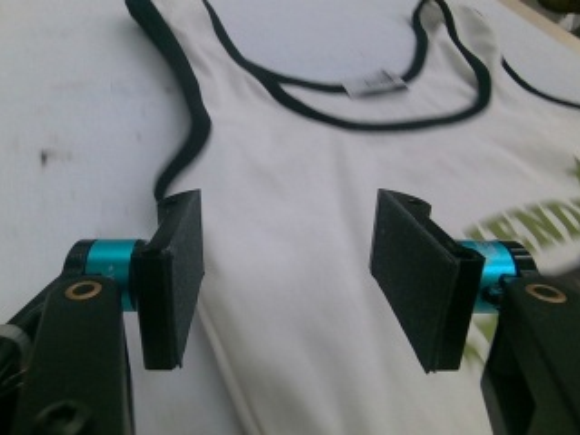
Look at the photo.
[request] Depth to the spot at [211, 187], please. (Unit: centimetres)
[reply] 17.6 centimetres
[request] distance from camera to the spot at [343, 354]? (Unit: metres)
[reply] 0.146 metres
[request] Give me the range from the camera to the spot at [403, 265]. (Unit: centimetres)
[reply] 9.6 centimetres
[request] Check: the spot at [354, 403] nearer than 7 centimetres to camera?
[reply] no
